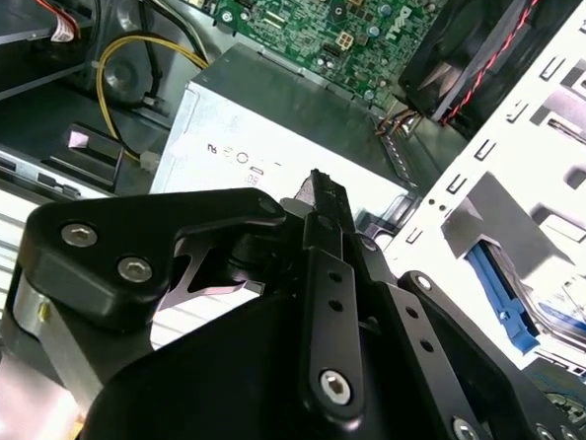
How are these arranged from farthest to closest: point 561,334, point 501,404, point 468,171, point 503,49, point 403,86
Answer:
point 561,334, point 403,86, point 468,171, point 503,49, point 501,404

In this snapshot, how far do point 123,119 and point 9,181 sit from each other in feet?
0.463

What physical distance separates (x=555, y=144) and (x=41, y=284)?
0.414 m

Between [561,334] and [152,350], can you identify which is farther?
[561,334]

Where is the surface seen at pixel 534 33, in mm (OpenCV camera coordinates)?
(108, -84, 174)

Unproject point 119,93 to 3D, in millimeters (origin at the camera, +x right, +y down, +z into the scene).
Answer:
(-154, -113, 347)

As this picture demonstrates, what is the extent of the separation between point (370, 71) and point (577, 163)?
22.0 centimetres

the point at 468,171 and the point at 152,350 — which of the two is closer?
the point at 152,350

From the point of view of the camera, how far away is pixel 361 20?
30.1 centimetres

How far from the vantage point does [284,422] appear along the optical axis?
0.207 ft

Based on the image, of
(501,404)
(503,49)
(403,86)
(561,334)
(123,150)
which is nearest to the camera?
(501,404)

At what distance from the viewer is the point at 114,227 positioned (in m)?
0.081

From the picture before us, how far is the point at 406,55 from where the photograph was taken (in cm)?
31.4

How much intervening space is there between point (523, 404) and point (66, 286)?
0.309 ft

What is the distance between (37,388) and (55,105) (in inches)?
11.47

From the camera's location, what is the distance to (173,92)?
1.143ft

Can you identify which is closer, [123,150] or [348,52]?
[123,150]

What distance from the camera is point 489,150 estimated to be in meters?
0.193

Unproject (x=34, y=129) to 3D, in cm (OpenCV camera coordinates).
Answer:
(-18.0, -6.3, 27.0)

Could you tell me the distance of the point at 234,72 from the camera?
0.246 metres

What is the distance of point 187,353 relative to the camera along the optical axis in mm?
67

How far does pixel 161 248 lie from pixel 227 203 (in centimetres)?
2.9

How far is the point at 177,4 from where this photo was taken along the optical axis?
306mm
